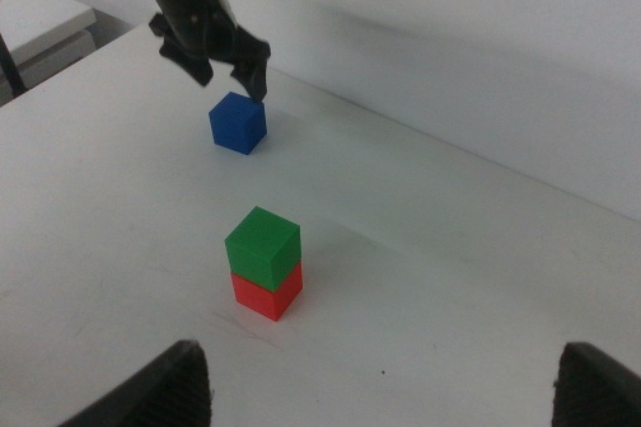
Prompt: How far is the green cube from the end of the gripper fingers? Answer in a sentence.
Response: The green cube is located 41.1 centimeters from the end effector's fingertips.

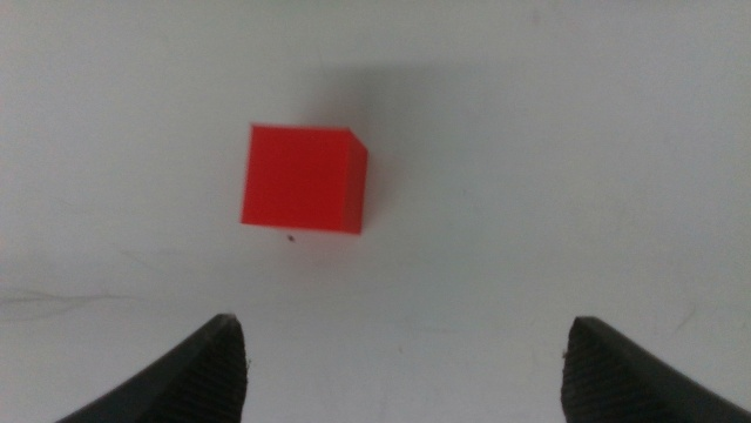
Prompt: How far is the red cube from the end of the gripper fingers? Answer in a sentence.
Response: The red cube is located 15.3 centimeters from the end effector's fingertips.

